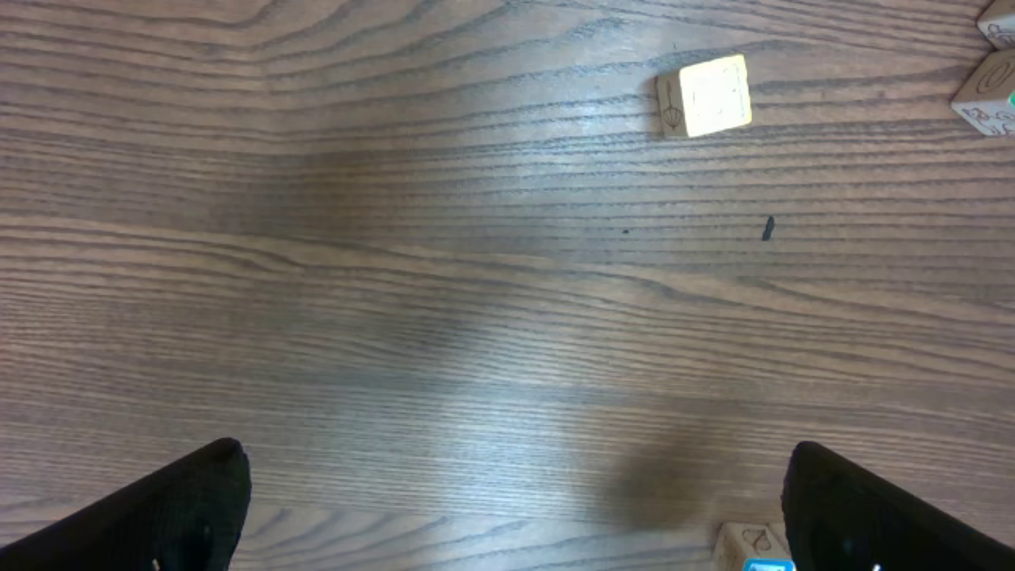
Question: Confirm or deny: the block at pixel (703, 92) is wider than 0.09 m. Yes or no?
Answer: no

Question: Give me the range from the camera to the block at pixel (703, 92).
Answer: 0.224 m

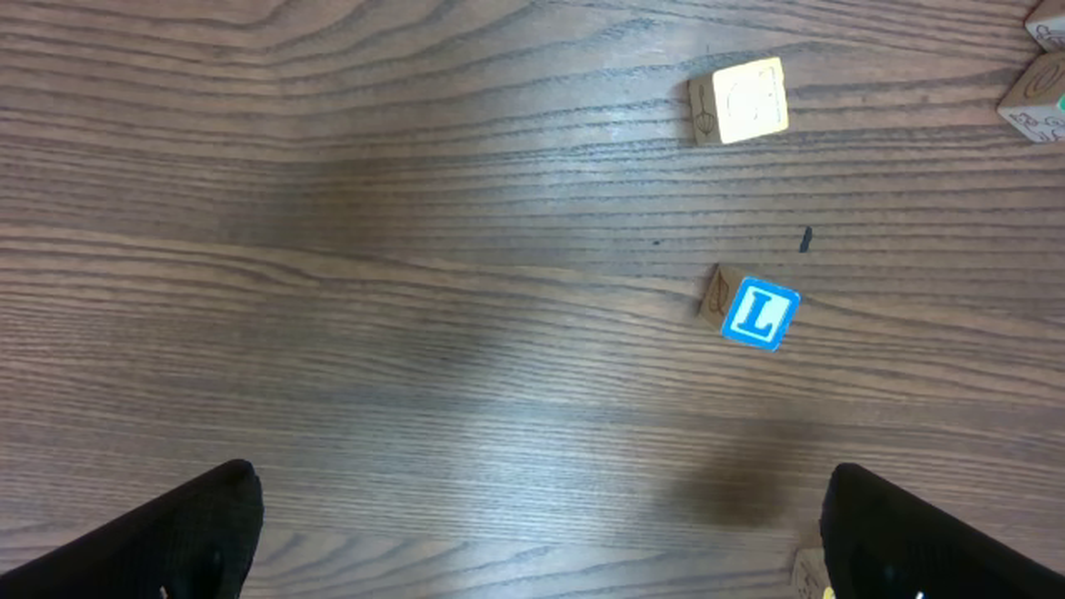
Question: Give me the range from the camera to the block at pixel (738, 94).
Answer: 0.224 m

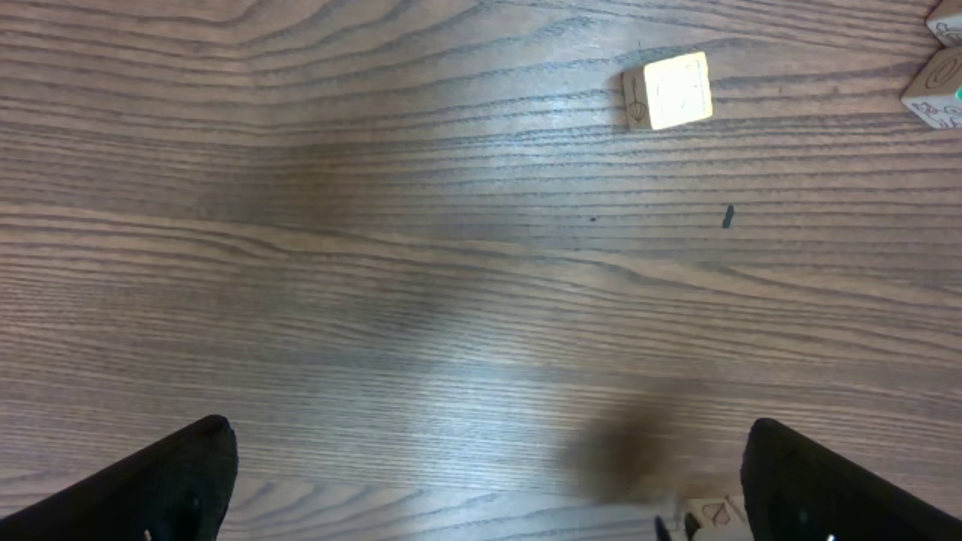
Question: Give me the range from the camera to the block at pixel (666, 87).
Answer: 0.224 m

